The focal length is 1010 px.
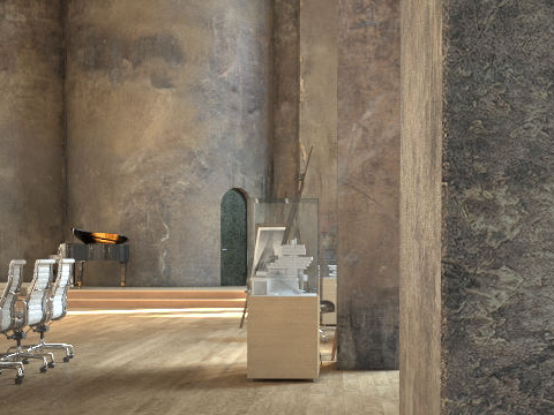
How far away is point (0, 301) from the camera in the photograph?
834 centimetres

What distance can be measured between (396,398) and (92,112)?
1740cm

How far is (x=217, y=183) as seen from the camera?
2335 cm

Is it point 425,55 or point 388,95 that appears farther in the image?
point 388,95

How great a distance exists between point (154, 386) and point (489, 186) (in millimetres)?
6793

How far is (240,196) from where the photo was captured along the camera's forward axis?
23937mm

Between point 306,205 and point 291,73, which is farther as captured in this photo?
point 306,205

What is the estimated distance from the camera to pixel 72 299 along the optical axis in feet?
67.8

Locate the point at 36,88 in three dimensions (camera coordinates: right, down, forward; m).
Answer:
(-5.59, -2.76, 24.34)

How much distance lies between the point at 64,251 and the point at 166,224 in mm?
2601

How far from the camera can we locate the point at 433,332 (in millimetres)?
1818

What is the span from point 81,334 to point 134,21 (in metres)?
11.4

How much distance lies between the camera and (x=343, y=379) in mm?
8582

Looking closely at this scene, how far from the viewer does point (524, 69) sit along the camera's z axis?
170cm

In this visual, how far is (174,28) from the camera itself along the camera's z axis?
2322cm

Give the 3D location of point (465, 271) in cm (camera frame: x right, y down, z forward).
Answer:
(32, 11, 169)

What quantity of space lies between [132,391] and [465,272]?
6.52m

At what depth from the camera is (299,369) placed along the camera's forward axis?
843cm

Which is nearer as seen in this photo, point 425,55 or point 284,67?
point 425,55

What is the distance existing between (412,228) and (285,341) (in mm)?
6202

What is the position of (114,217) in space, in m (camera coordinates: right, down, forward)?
(-3.65, 0.24, 23.26)

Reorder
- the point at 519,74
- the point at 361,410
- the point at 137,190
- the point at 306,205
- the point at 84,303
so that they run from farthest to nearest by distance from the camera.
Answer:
the point at 306,205 → the point at 137,190 → the point at 84,303 → the point at 361,410 → the point at 519,74

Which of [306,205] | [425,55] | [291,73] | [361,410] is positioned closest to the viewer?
[425,55]
